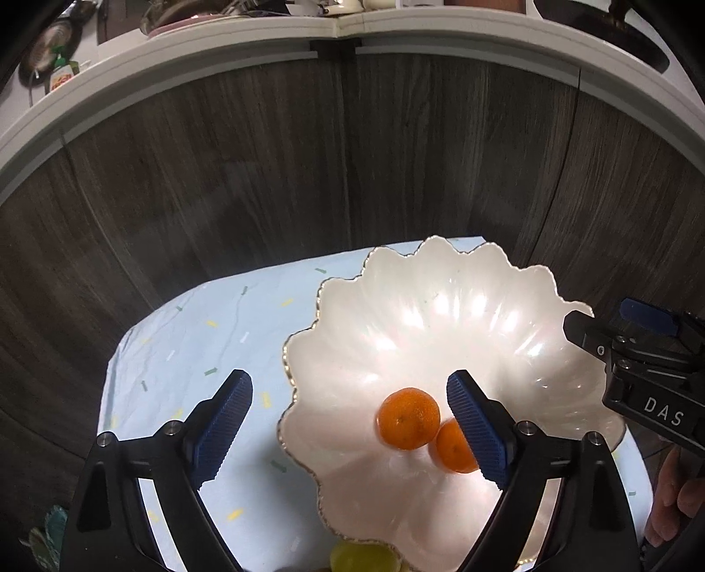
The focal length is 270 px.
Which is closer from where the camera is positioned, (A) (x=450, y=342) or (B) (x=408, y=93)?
(A) (x=450, y=342)

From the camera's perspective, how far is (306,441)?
0.15 m

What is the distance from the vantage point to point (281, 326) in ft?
0.94

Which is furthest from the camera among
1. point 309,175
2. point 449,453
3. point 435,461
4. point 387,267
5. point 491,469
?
point 309,175

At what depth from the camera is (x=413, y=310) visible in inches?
10.51

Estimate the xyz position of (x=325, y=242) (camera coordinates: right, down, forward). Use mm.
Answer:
(-53, -124, 591)

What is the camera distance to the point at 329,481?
141 mm

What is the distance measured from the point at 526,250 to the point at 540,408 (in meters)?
0.25

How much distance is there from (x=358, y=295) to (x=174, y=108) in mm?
333

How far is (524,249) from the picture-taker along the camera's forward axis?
34.8 centimetres

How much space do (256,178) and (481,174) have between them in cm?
34.5

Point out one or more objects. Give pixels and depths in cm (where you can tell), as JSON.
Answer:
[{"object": "yellow-green fruit", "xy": [361, 559]}, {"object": "pale blue cloth", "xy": [198, 335], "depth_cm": 27.8}]

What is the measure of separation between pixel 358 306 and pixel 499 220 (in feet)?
0.91

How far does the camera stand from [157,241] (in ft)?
1.01

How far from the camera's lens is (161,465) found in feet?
0.16

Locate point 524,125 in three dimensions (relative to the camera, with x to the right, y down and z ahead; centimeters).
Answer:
(22.2, -22.0, 23.6)

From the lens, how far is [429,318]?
0.27 m
